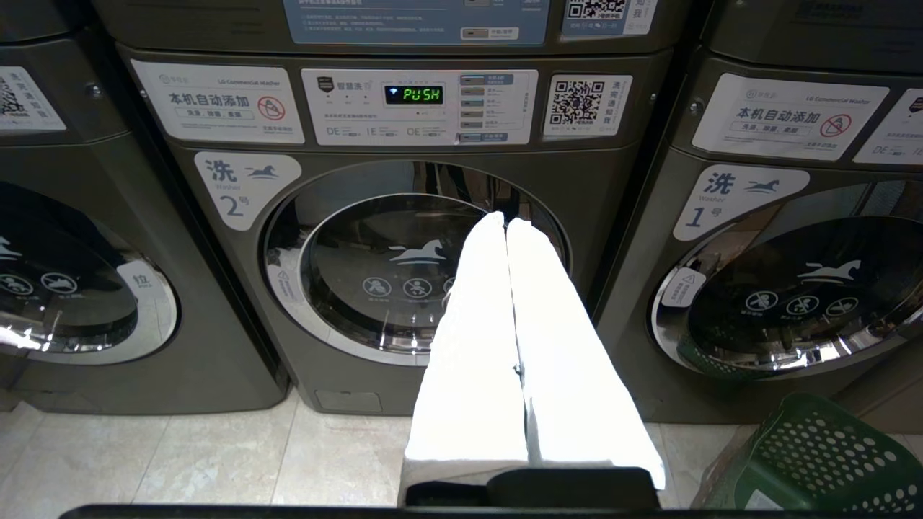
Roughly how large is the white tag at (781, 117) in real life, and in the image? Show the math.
Actual size: about 19.2 cm
Endpoints: (705, 111), (863, 125)
Apparent size = sqrt((863 - 705)^2 + (125 - 111)^2) = 159 px
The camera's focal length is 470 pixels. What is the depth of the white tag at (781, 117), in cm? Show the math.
Distance = focal length * actual size / apparent size = 470 * 19.2 / 159 = 56.8 cm
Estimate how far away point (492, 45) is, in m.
0.528
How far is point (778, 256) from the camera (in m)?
0.770
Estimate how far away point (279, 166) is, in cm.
64.6
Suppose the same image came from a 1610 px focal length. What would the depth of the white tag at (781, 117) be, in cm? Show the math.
Distance = focal length * actual size / apparent size = 1610 * 19.2 / 159 = 194.4 cm
